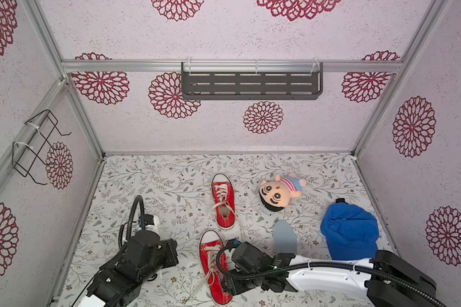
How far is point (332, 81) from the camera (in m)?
1.02
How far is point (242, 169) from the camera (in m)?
1.18
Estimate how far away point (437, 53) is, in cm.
83.0
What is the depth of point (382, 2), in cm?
81.2
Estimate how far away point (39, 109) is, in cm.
84.8
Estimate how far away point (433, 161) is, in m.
0.85
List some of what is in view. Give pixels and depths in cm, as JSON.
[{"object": "cartoon boy plush doll", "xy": [276, 194], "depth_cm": 98.7}]
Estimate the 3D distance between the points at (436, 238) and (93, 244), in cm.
112.6
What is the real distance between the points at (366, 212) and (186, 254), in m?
0.69
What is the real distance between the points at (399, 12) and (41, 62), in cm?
113.3
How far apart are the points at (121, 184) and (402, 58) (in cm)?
114.5
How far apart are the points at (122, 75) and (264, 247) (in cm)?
80.3
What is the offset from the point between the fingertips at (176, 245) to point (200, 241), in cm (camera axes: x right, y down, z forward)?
6.3, 1.9, 12.9
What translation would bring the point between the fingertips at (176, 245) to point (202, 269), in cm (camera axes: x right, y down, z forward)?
7.1, 10.0, 8.5
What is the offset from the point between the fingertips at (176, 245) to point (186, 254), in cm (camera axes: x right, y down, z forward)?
1.3, 6.6, 13.7
